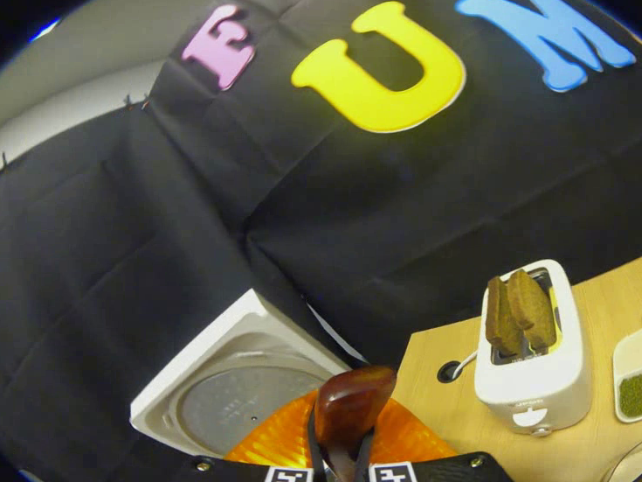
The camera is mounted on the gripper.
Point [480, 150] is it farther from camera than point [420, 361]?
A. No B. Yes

A

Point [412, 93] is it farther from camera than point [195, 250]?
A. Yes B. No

B

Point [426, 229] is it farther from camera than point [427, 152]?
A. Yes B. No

A

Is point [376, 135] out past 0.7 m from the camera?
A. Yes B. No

B

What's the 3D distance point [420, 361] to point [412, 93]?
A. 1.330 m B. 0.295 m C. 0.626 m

C

